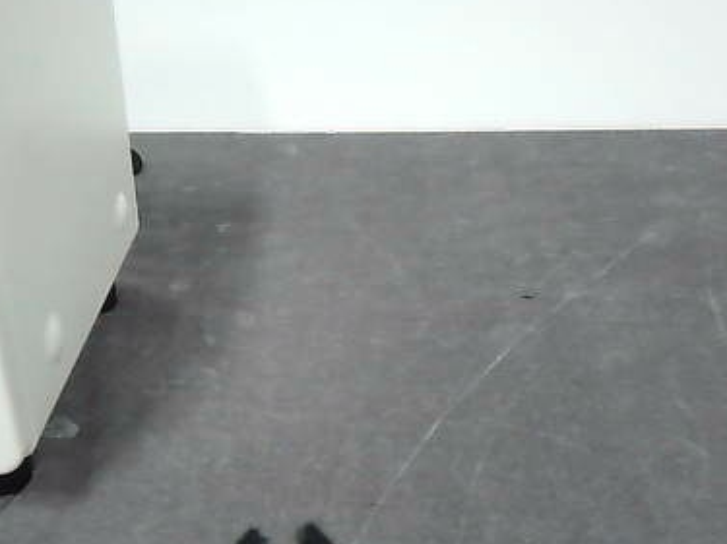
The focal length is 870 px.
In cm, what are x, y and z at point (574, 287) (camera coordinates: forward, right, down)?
(47.9, 11.1, 0.9)

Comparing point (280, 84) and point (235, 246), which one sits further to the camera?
point (280, 84)

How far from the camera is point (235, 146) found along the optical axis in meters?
0.68

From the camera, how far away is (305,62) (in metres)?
0.68

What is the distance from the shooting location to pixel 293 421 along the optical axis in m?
0.36

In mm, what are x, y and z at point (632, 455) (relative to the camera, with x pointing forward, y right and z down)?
(350, 105, 72)

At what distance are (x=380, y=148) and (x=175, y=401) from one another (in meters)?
0.36

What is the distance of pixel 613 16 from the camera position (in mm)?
682

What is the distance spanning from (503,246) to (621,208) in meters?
0.10

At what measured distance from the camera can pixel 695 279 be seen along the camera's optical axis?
493 mm

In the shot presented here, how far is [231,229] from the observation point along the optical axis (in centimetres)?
53.7

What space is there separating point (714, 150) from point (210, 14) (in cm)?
38.8

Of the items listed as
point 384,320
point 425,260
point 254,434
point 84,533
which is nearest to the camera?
point 84,533

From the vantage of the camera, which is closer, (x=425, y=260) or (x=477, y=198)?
(x=425, y=260)

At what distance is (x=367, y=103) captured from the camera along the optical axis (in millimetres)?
702

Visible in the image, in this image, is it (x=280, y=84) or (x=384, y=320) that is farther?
(x=280, y=84)

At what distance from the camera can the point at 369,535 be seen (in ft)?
0.99

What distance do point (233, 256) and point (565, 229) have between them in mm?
202

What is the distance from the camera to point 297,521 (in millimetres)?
307

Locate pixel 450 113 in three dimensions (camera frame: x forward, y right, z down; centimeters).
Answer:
(70.9, 6.7, -12.4)

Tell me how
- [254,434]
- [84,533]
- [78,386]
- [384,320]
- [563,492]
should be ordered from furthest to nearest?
[384,320]
[78,386]
[254,434]
[563,492]
[84,533]

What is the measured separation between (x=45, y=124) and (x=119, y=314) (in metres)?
0.15

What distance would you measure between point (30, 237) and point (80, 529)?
0.343 feet
